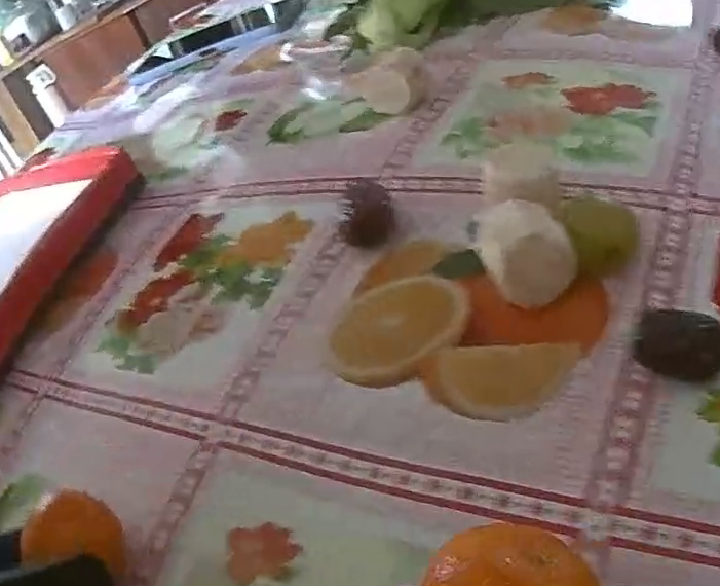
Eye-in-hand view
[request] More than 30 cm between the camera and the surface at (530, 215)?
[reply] no
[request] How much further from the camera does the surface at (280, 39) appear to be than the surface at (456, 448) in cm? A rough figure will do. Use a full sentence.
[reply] The depth gap between the surface at (456, 448) and the farther surface at (280, 39) is 34 cm.
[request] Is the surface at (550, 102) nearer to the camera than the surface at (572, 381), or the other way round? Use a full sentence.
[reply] Of the surface at (572, 381) and the surface at (550, 102), the shallower in depth is the surface at (572, 381).
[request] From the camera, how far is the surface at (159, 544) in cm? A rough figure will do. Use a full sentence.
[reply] Looking through the camera, the surface at (159, 544) is about 18 cm away.
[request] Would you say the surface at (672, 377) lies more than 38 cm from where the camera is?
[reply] no
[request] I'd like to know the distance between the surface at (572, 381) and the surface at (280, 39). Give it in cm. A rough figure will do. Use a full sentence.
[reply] Measured in 3D, the distance from the surface at (572, 381) to the surface at (280, 39) is 43 cm.
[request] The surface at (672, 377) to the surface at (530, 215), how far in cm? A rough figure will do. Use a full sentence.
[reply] The straight-line distance between the surface at (672, 377) and the surface at (530, 215) is 6 cm.
